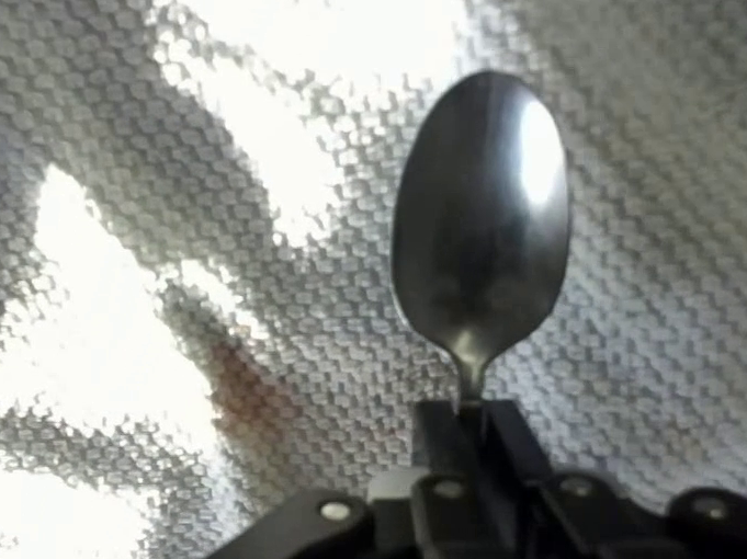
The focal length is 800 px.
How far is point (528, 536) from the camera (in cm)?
13.3
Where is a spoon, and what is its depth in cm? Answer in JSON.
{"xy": [482, 218], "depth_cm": 15.4}
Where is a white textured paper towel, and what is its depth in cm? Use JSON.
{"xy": [9, 183], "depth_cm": 19.3}
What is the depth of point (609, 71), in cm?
16.2
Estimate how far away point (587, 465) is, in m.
0.207
